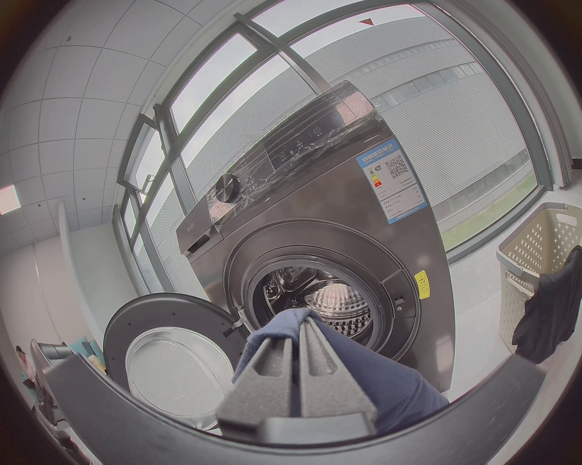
From this vantage point, how far off is pixel <419, 238>?
about 19.9 cm
what depth is pixel <262, 272> at
about 32.9 cm
Determine whether pixel <156, 263> is positioned farther from the camera than pixel <345, 271>.
yes
Which one's further back, pixel <416, 186> or pixel <185, 133>?
pixel <185, 133>
In this image, is pixel <402, 213> over 40 cm away from the camera?
no
What distance separates pixel <156, 263> from pixel <416, 186>?
about 308.0 cm
